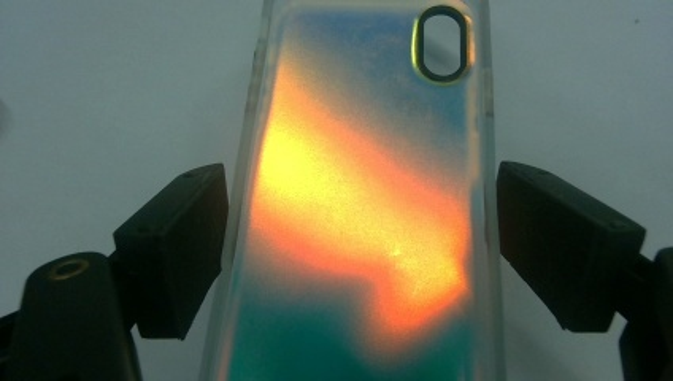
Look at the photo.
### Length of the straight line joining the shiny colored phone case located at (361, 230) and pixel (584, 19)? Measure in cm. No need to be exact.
15 centimeters

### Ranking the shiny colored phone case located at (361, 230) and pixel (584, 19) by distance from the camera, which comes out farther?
pixel (584, 19)

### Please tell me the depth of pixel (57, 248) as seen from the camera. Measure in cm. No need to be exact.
12 centimeters

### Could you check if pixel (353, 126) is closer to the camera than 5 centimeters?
no

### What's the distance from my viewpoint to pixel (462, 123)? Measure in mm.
92 millimeters

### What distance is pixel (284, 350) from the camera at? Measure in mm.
78 millimeters

